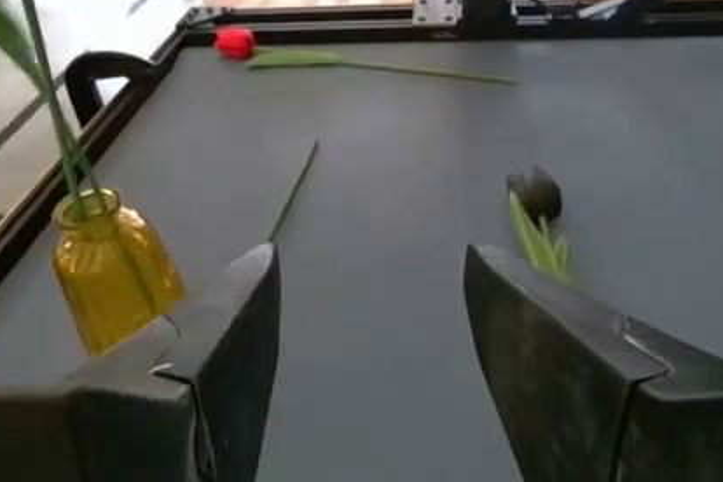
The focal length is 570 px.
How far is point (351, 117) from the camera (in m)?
0.54
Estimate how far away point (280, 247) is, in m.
0.41
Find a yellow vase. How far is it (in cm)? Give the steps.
Location: (114, 269)
Opposite edges: (62, 287), (156, 236)
Size in pixels = √((156 − 62)² + (287 − 236)²) = 107 px
True size ≈ 5.3 cm
Depth = focal length × true size / size in pixels = 570 × 5.3 / 107 = 28.2 cm
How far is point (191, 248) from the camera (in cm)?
41.4
